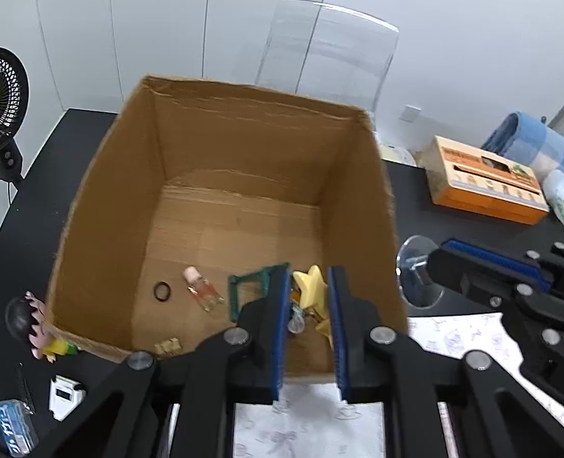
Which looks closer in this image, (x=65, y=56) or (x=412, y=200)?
(x=412, y=200)

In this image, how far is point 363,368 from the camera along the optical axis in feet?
0.24

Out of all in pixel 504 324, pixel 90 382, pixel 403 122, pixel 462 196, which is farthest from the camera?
pixel 403 122

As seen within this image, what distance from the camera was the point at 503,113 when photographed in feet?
4.15

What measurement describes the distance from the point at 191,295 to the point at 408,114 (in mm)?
1359

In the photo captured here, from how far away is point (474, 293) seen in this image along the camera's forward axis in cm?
11.0

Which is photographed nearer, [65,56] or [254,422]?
[254,422]

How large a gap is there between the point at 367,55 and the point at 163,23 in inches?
32.27

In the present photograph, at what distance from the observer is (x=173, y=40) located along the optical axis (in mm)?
1066

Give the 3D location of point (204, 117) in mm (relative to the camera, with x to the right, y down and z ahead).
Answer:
(-103, -141, 379)

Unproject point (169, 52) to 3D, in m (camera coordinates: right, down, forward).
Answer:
(-0.495, -0.729, 1.116)

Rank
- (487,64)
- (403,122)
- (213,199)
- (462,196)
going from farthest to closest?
1. (403,122)
2. (487,64)
3. (462,196)
4. (213,199)

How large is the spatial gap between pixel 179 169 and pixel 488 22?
131.4 cm

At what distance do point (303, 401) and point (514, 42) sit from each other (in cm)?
153.1

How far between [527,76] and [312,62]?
1.08 meters

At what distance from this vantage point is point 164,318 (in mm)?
391

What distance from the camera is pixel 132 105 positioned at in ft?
0.98

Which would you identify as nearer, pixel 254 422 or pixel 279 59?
pixel 254 422

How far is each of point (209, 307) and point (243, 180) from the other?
0.20 meters

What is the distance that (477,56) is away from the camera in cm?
102.2

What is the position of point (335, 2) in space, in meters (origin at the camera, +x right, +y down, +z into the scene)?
(0.184, -0.822, 0.918)

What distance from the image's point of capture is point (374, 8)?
3.015ft

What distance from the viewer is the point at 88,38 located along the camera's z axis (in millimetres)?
1006
